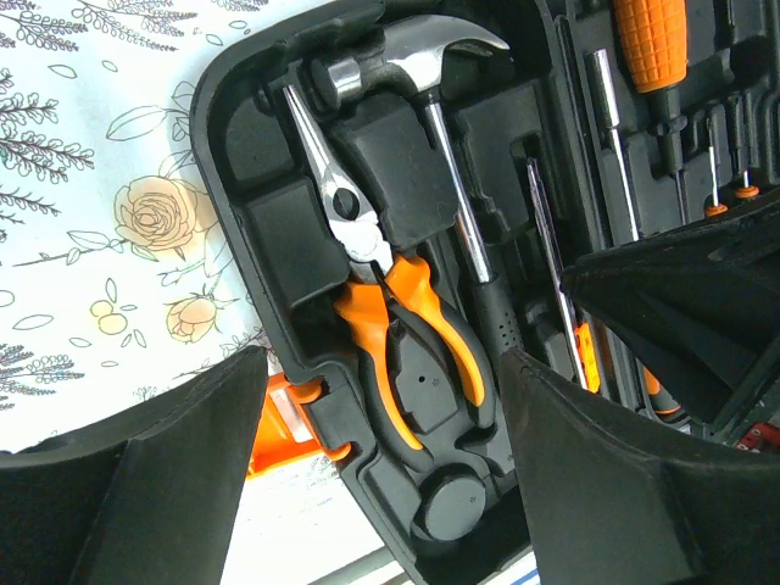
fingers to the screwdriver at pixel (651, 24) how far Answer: ~19.3 cm.
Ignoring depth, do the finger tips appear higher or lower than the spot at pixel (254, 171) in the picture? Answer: Lower.
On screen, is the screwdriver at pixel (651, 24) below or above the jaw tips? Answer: Above.
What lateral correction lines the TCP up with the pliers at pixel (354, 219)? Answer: 1.0 cm left.
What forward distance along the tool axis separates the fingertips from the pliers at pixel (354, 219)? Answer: ~5.3 cm.
